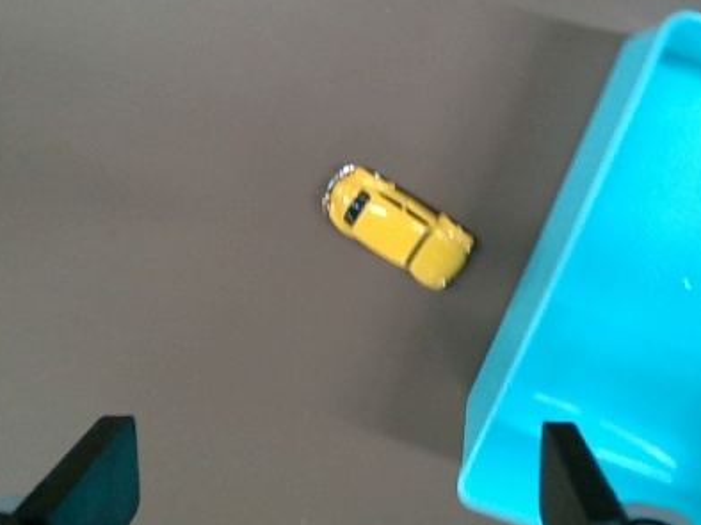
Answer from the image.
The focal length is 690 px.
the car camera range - 18.1 inches
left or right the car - right
